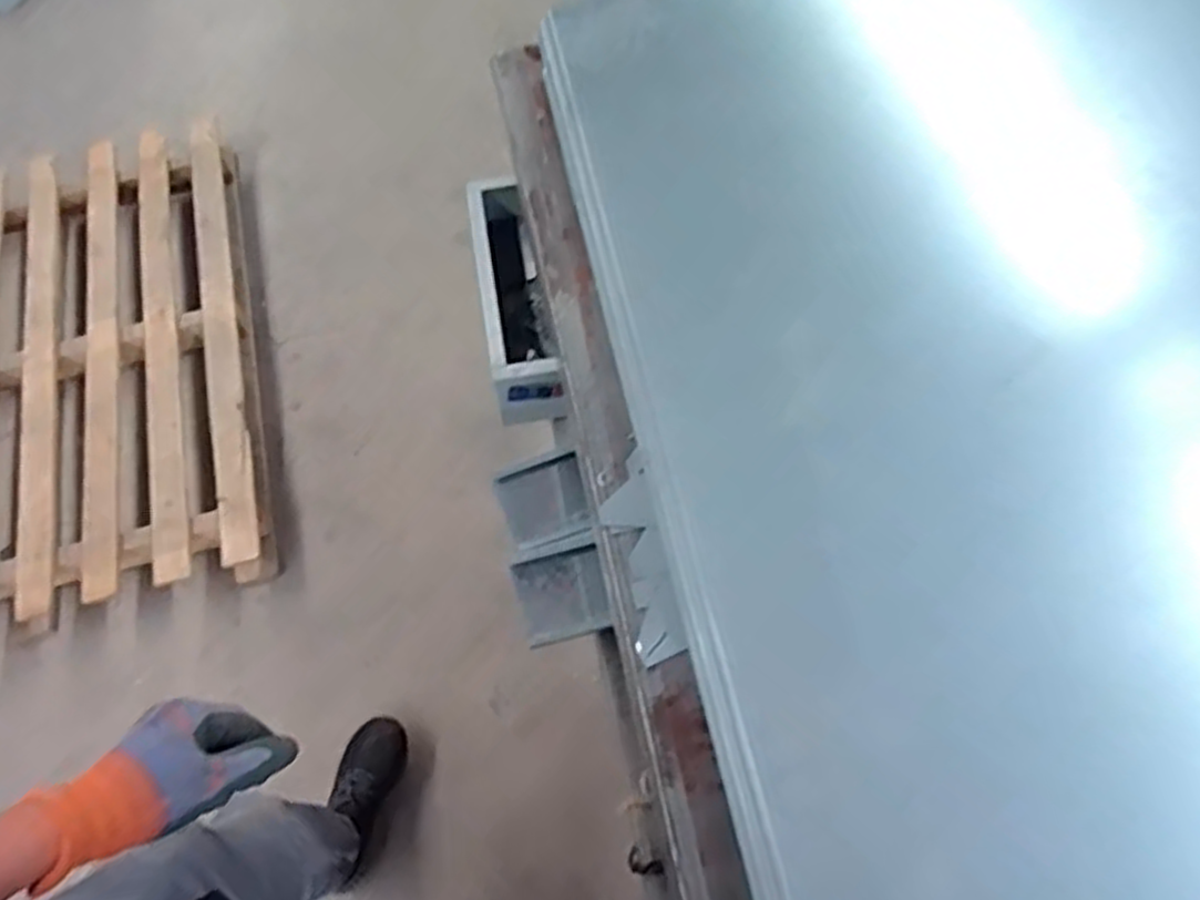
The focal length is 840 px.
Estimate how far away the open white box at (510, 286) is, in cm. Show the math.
Endpoints: (483, 180), (537, 421)
Real span ≈ 32.0 cm
Span in the image = √((537 − 483)² + (421 − 180)²) = 247 px
Depth = focal length × real span / span in the image = 840 × 32.0 / 247 = 108.8 cm
